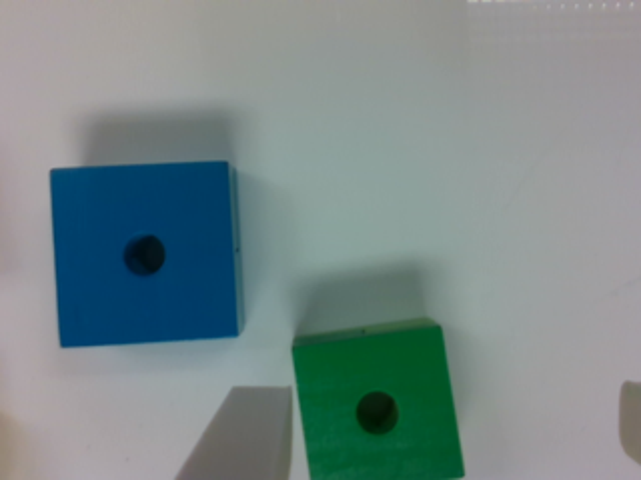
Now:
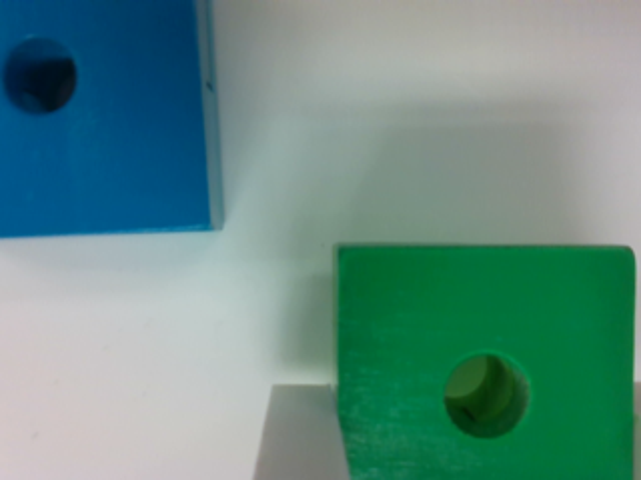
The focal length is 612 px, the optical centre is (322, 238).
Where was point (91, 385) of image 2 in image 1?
[162, 426]
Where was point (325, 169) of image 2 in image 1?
[307, 291]
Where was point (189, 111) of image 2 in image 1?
[227, 272]
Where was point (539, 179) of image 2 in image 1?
[438, 297]
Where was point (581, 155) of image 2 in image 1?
[464, 283]
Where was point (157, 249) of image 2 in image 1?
[203, 341]
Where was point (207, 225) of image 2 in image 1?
[236, 335]
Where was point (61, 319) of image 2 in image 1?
[144, 385]
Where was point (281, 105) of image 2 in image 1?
[280, 253]
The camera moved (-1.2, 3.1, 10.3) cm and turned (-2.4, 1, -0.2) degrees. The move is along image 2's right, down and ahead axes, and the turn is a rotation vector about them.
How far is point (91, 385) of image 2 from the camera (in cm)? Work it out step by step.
In image 1: (162, 426)
Lens distortion: small
With the camera's turn undone = (162, 426) rotated by (2.4, -1, 0.2) degrees = (152, 399)
Disparity in x = 152 − 91 = 61 px
Pixels from centre = 152 − 322 = -170 px
Depth = (focal length × move right − pixels from centre × move ahead) ÷ disparity = (612 × (-1.2) − (-170) × 10.3) ÷ 61 = (-734.4 − (-1751)) ÷ 61 = 1016.6 ÷ 61 = 16.7 cm
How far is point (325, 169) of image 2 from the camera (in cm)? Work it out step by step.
In image 1: (307, 291)
Lens distortion: small
With the camera's turn undone = (307, 291) rotated by (2.4, -1, 0.2) degrees = (296, 265)
Disparity in y = 265 − 169 = 96 px
Pixels from centre = 265 − 238 = 27 px
Depth = (focal length × move down − pixels from centre × move ahead) ÷ disparity = (612 × 3.1 − 27 × 10.3) ÷ 96 = (1897.2 − 278.1) ÷ 96 = 1619.1 ÷ 96 = 16.9 cm
